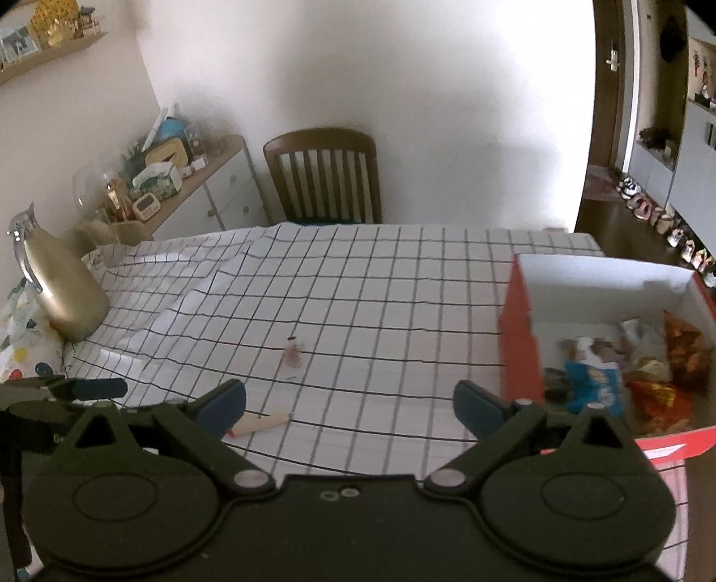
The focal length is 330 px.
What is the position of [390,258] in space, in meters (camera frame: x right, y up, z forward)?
(0.061, 0.073, 0.514)

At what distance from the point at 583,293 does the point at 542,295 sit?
0.185ft

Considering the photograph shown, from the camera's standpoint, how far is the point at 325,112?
3.293 ft

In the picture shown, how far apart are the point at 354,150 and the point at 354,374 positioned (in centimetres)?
83.9

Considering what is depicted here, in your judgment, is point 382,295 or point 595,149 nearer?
point 382,295

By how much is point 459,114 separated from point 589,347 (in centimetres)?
91.2

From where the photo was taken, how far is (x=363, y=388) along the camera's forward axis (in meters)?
0.365

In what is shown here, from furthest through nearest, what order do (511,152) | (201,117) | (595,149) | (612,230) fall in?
1. (595,149)
2. (612,230)
3. (201,117)
4. (511,152)

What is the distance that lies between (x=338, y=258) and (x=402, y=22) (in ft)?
2.680

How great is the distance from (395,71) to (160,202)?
2.710 ft

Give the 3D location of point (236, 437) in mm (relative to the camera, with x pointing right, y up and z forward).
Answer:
(-130, -150, 342)

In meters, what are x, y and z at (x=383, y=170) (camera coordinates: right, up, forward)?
(0.117, 0.487, 1.132)

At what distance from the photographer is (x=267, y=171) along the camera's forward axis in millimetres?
1206

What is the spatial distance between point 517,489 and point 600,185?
286.0 centimetres

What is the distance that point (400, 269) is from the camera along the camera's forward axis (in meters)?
0.492

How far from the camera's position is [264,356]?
1.380ft

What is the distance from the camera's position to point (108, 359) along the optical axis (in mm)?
463

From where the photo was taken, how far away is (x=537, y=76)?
0.741 m

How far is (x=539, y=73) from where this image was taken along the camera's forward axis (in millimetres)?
728

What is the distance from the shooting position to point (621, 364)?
0.987 feet

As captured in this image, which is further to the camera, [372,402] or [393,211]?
[393,211]

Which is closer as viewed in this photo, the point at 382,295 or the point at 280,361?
the point at 280,361

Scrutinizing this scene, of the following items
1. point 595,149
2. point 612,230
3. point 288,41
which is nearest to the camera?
point 288,41
